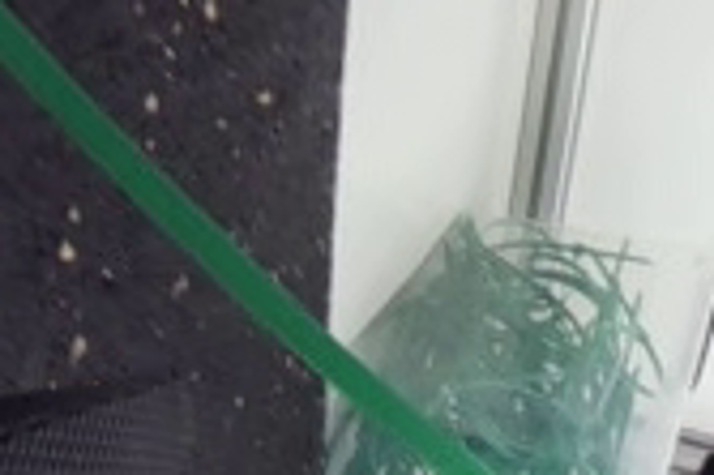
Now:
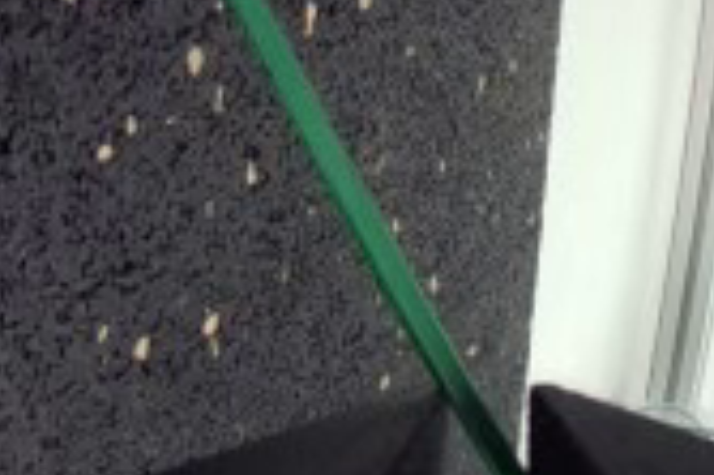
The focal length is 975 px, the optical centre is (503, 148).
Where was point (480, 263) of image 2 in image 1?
[273, 1]
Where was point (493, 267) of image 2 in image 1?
[291, 11]
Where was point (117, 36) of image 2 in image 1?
out of view
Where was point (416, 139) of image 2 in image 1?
out of view
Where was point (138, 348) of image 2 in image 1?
out of view
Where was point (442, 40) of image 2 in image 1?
out of view
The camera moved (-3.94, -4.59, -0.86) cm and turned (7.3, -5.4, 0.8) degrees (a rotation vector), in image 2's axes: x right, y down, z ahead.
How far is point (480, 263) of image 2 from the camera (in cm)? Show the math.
Same point in image 1: (273, 1)
Lens distortion: small
Corrected for the turn = (273, 1) rotated by (-7.3, 5.4, -0.8) degrees = (369, 130)
Parallax in y = 130 - 263 = -133 px
Pixels from centre = 130 - 148 = -18 px
Depth = (focal length * move down - pixels from centre * move ahead) / parallax = (975 * (-4.59) - (-18) * (-0.86)) / (-133) = (-4475.25 - 15.48) / (-133) = -4490.73 / (-133) = 33.8 cm
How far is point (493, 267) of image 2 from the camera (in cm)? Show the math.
Same point in image 1: (291, 11)
Lens distortion: small
Corrected for the turn = (291, 11) rotated by (-7.3, 5.4, -0.8) degrees = (386, 140)
Parallax in y = 140 - 267 = -127 px
Pixels from centre = 140 - 148 = -8 px
Depth = (focal length * move down - pixels from centre * move ahead) / parallax = (975 * (-4.59) - (-8) * (-0.86)) / (-127) = (-4475.25 - 6.88) / (-127) = -4482.13 / (-127) = 35.3 cm
